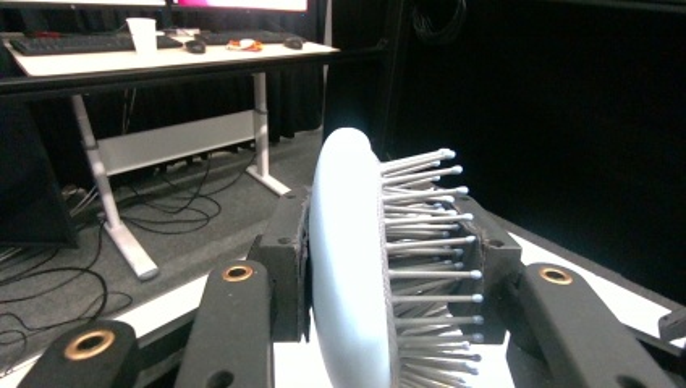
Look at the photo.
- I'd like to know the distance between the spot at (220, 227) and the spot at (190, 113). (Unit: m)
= 0.53
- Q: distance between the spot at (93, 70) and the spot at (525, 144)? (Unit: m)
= 1.26
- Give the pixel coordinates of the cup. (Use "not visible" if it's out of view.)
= (144, 33)
